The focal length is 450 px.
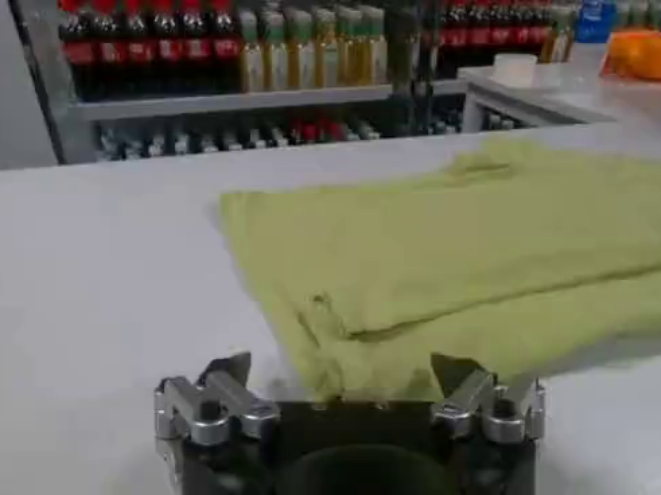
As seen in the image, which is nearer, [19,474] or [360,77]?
[19,474]

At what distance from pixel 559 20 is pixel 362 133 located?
0.705 meters

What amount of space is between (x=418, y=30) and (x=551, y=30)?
534 millimetres

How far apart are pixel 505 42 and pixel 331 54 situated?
1.838ft

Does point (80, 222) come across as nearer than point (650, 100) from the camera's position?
Yes

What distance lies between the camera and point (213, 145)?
1.332m

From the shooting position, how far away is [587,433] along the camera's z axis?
0.216 metres

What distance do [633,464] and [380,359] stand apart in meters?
0.125

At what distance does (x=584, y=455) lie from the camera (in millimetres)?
206

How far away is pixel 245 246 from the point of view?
1.210 feet

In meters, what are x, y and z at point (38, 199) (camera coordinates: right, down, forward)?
(-0.308, -0.050, 0.455)

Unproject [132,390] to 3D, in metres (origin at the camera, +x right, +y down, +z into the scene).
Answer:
(-0.108, 0.078, 0.236)

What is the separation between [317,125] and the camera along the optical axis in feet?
4.552

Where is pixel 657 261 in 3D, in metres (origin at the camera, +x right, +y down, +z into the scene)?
(0.251, 0.011, 0.346)

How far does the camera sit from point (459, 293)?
1.008 feet

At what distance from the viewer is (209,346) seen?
0.267 metres

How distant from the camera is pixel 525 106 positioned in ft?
3.305

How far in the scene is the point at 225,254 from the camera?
0.360 metres

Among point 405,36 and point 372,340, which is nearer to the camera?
point 372,340

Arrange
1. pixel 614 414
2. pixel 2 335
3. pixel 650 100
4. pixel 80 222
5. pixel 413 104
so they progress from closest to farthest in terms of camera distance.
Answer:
1. pixel 614 414
2. pixel 2 335
3. pixel 80 222
4. pixel 650 100
5. pixel 413 104

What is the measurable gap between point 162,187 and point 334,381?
1.099 feet

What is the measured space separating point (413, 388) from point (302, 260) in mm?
148

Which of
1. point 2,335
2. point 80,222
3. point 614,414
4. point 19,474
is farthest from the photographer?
point 80,222
